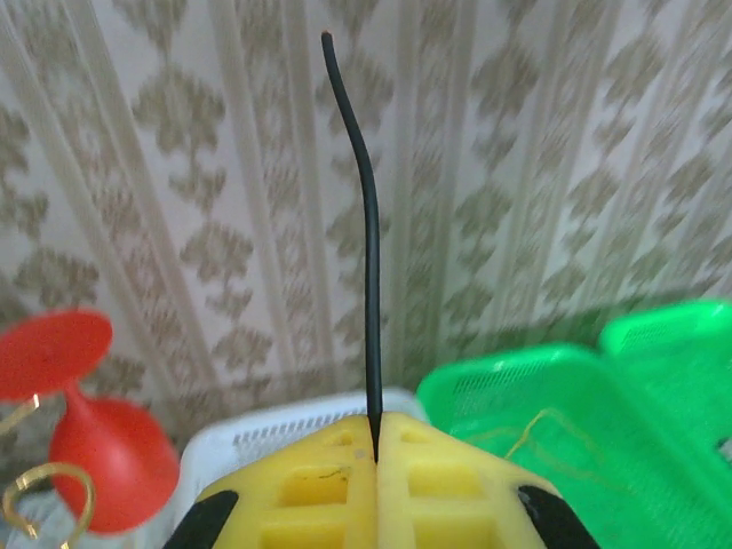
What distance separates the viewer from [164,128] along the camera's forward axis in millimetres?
350

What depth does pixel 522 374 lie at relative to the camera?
1.935 ft

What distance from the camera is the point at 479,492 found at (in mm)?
65

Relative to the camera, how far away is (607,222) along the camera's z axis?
0.554 metres

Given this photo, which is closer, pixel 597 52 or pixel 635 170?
pixel 597 52

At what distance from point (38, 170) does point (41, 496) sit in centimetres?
42.8

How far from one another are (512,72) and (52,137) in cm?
38.4

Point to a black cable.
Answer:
(368, 229)

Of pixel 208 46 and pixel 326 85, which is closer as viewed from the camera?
pixel 208 46

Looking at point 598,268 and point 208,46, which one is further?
point 598,268

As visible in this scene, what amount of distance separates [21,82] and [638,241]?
0.673m

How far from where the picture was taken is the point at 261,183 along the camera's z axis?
15.75 inches

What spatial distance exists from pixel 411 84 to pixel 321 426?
37.6 cm

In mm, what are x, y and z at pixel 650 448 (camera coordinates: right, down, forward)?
(319, 197, 501)

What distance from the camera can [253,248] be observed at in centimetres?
43.8

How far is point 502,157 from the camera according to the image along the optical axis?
0.453m

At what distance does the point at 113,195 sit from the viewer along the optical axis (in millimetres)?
370

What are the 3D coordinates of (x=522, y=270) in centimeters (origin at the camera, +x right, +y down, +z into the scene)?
(19.2, -0.6, 56.3)
